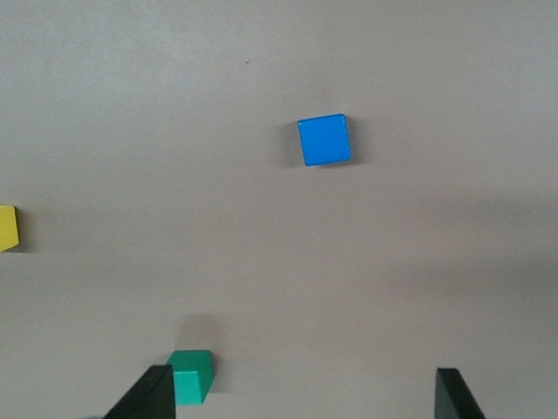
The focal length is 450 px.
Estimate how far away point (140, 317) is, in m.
0.58
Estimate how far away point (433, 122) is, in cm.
51.8
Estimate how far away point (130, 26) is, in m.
0.49
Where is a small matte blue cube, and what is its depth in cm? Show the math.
Location: (325, 136)
Endpoints: (300, 143), (347, 136)
Size in the image = √((347 - 300)² + (143 - 136)²) = 48 px
Real size ≈ 5.0 cm
Depth = focal length × real size / size in the image = 450 × 5.0 / 48 = 46.9 cm
